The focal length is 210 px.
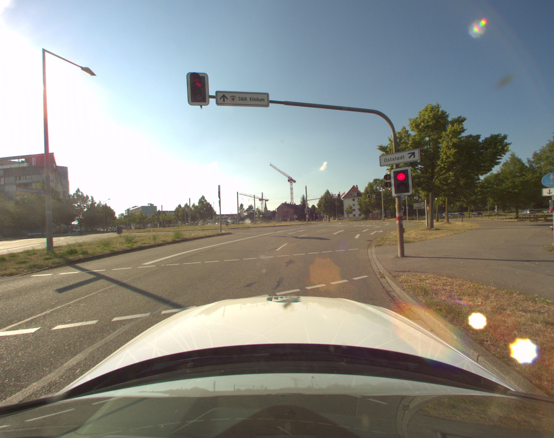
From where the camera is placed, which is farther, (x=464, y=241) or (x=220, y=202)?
(x=220, y=202)

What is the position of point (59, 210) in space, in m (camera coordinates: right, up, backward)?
(-52.06, 1.70, -48.85)

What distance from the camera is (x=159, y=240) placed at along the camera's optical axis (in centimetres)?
1524

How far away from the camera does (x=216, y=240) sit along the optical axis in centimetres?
1552

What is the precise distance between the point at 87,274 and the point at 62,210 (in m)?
64.4

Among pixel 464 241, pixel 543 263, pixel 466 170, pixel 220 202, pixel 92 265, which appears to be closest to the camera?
pixel 543 263

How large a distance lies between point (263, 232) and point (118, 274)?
17093 millimetres

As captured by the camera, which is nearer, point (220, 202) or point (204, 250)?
point (204, 250)

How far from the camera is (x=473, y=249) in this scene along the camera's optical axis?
783cm

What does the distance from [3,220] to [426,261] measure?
218 feet

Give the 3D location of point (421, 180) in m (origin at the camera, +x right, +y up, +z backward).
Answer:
(11.36, 3.00, -16.78)

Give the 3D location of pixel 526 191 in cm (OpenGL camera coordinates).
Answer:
(2441, 253, -2063)

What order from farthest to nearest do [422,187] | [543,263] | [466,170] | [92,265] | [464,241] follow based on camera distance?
[422,187] > [466,170] > [464,241] > [92,265] > [543,263]

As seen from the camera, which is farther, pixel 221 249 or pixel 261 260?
pixel 221 249

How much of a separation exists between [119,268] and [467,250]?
1220 cm

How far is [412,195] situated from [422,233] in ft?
203

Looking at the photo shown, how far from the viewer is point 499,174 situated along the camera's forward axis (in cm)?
2891

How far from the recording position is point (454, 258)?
6.65 meters

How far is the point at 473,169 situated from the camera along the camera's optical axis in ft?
47.2

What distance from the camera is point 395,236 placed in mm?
13440

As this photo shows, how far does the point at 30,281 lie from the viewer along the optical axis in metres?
5.60

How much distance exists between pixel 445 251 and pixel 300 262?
5548 mm

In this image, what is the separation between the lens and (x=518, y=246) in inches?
308
